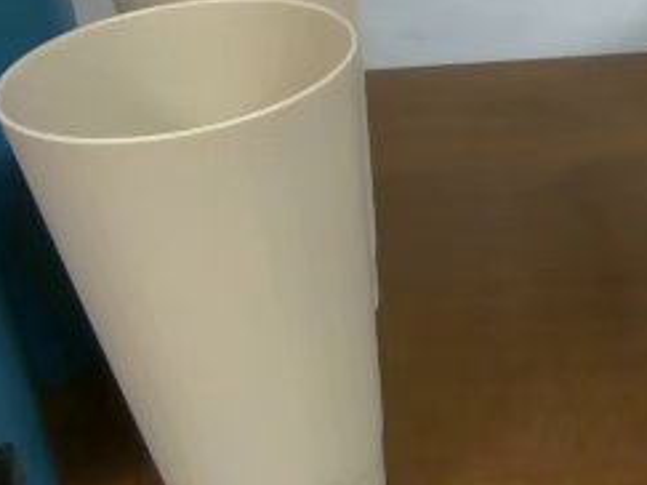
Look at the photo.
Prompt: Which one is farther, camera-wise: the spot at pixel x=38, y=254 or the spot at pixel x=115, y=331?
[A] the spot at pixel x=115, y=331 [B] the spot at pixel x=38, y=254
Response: B

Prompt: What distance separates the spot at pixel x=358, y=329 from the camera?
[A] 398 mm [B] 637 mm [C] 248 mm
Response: C

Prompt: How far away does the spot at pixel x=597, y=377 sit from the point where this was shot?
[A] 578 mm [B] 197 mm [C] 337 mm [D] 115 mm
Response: C

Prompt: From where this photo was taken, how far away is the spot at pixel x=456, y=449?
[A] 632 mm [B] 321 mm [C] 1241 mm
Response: B

